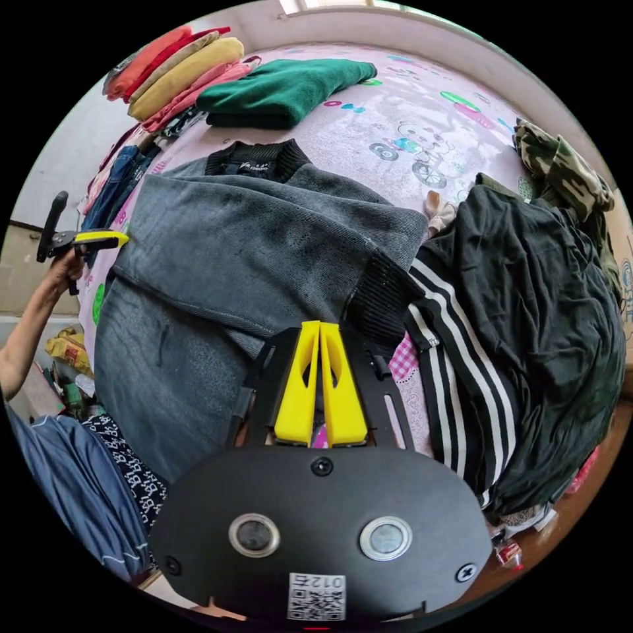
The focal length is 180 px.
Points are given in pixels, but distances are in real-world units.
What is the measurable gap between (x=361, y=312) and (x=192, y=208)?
344 mm

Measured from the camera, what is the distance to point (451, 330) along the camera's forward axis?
0.694ft

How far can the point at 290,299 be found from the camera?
0.221 metres

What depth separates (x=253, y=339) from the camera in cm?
22.6

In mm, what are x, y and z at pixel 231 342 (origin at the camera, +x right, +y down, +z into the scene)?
(-123, 31, 253)

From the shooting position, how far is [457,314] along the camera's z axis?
21.1 cm

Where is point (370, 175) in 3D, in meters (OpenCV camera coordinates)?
(0.093, -0.243, 0.242)

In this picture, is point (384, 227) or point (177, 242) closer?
point (384, 227)

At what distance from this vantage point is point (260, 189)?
0.232 meters

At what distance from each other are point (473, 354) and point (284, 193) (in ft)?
1.166

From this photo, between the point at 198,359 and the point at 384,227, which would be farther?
the point at 198,359

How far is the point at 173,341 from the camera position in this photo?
0.272 m

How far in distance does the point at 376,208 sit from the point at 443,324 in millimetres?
175

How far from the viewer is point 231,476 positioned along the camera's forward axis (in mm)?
39

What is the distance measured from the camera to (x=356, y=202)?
0.211 meters

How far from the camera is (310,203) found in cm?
22.5

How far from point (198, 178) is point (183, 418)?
47.2 cm

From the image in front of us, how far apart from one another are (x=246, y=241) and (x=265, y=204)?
0.201 feet

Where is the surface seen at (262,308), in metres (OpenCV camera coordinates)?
(-0.066, -0.016, 0.225)

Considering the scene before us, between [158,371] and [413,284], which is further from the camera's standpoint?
[158,371]

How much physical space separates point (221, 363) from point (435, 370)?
1.025 feet
